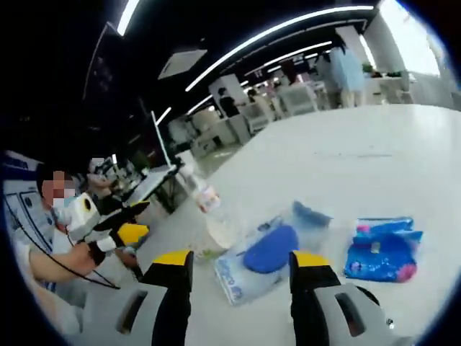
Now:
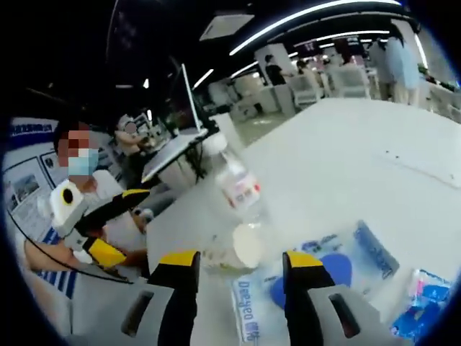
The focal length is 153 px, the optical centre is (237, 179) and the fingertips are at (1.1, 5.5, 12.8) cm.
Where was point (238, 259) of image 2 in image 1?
[218, 245]
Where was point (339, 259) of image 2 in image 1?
[285, 229]
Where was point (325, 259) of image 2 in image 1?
[275, 231]
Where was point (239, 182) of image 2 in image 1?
[205, 191]
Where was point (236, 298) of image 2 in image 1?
[219, 270]
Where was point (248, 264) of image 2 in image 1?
[224, 247]
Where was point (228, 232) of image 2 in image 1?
[205, 230]
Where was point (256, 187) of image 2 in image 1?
[218, 195]
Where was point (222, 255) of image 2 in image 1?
[204, 244]
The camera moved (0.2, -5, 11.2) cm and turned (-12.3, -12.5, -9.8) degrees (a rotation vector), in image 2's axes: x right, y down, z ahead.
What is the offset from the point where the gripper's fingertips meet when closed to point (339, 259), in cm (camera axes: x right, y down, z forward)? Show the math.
Same point in image 1: (285, 229)
Lens distortion: too large to triangulate
Depth: about 14.5 cm
Right of the camera: about 13.2 cm
Down from the camera: about 10.3 cm
From the fingertips = (right, down, depth) - fingertips = (13.2, 10.3, 14.5) - (1.1, 5.5, 12.8) = (12.1, 4.8, 1.7) cm
Between the fingers? no
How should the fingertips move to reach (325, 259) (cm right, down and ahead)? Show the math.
Same point in image 1: (275, 231)
Lens distortion: too large to triangulate
Depth: about 15.7 cm
Right of the camera: about 11.7 cm
Down from the camera: about 10.5 cm
From the fingertips = (right, down, depth) - fingertips = (11.7, 10.5, 15.7) - (1.1, 5.5, 12.8) = (10.6, 5.0, 2.9) cm
Between the fingers? no
